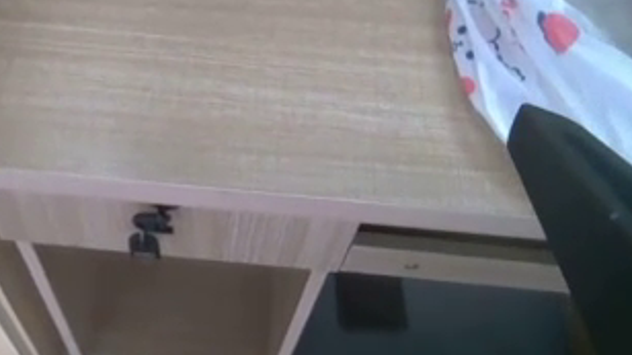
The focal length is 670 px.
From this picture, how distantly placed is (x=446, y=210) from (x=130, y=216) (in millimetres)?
214

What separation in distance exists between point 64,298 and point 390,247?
0.392 metres

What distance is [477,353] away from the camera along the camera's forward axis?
1.178 m

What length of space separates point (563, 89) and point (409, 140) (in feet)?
0.322

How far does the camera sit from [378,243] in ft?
1.788

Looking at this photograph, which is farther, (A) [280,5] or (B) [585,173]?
(A) [280,5]

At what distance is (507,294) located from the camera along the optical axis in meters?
1.251

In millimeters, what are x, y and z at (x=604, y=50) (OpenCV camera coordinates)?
(167, -76, 438)

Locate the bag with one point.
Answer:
[553, 7]

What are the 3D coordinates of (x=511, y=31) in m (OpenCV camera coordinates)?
(0.125, -0.095, 0.471)

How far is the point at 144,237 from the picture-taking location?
1.585ft

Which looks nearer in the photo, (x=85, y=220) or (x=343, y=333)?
(x=85, y=220)

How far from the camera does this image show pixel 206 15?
51.2cm

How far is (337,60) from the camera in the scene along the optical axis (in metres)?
0.511

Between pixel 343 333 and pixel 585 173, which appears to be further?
pixel 343 333

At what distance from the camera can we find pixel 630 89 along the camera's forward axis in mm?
425

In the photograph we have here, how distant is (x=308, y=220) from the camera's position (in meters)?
0.499

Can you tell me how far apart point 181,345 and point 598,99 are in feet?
2.296
